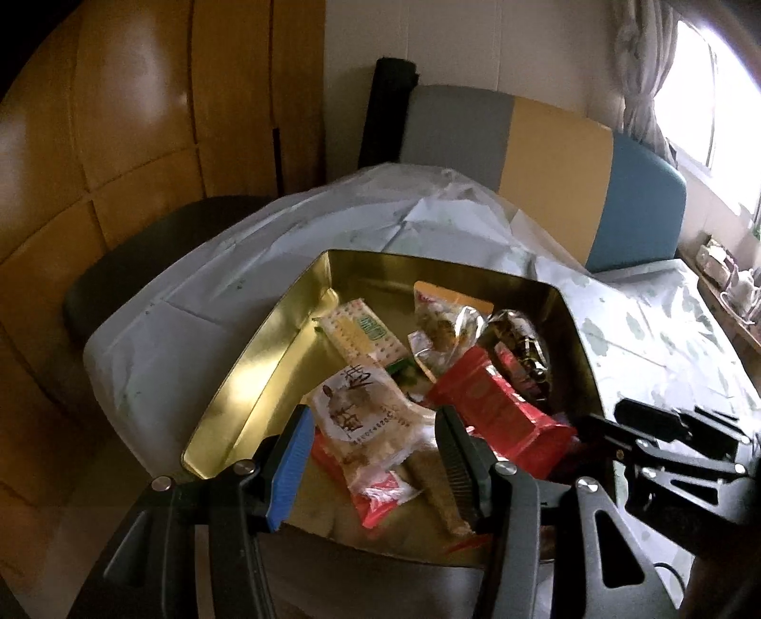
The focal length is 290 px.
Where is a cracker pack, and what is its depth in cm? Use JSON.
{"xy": [362, 334], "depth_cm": 26.3}
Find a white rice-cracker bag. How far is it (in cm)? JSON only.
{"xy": [362, 414], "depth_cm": 18.7}
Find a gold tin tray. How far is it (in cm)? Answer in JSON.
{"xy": [267, 353], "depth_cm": 24.1}
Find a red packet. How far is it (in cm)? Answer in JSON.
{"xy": [500, 414], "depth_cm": 19.0}
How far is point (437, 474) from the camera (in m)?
0.168
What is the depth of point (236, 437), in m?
0.204
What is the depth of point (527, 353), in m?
0.230
